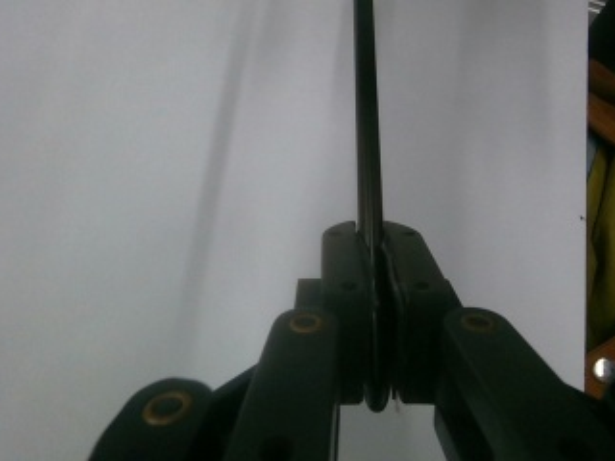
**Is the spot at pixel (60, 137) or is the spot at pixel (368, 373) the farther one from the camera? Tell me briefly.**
Looks like the spot at pixel (60, 137).

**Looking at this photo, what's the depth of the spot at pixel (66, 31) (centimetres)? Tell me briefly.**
I'd estimate 18.0 cm.

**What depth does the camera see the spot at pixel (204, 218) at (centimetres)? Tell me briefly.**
About 16.6 cm.

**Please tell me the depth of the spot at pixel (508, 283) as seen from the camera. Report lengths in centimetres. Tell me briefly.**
The spot at pixel (508, 283) sits about 17.4 cm away.

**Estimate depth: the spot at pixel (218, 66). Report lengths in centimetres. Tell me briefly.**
Maybe 18.5 cm.

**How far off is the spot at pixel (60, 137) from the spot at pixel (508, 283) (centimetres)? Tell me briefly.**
Roughly 19.2 cm in a straight line.

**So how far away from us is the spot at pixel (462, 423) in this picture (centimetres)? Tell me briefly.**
6.3 cm, roughly.

